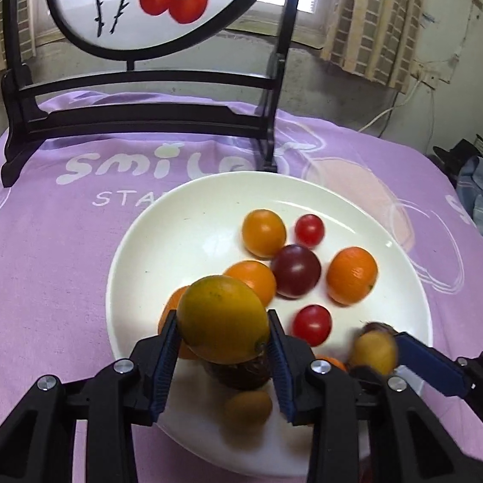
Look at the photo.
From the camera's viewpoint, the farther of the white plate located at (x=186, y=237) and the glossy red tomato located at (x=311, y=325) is the white plate.
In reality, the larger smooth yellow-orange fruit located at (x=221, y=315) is 0.036 m wide.
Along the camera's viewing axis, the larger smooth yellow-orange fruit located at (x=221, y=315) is 0.095 m out.
